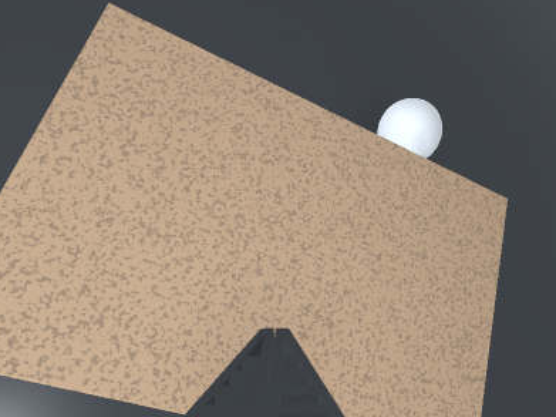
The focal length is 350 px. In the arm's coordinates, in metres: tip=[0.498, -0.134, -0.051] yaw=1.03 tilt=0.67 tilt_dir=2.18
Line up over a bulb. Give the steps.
Bulb: at (413, 125)
Spot straight below the gripper: (269, 340)
Gap right in the image ~ 0.110 m
Gap up in the image ~ 0.144 m
Image right, in the arm's axes = (cos(yaw), sin(yaw)) = (cos(1.03), sin(1.03)) = (0.515, 0.857)
Image up, in the arm's axes = (-sin(yaw), cos(yaw)) = (-0.857, 0.515)
Move = gap right * image right + gap up * image up = 0.110 * (0.515, 0.857) + 0.144 * (-0.857, 0.515) = (-0.067, 0.168) m
Target = tip + move = (0.498, -0.134) + (-0.067, 0.168) = (0.431, 0.034) m
Distance to move = sqrt((-0.067)**2 + 0.168**2) = 0.181 m
Lined up before the move (within 0.02 m)? 0.181 >= 0.02, so no
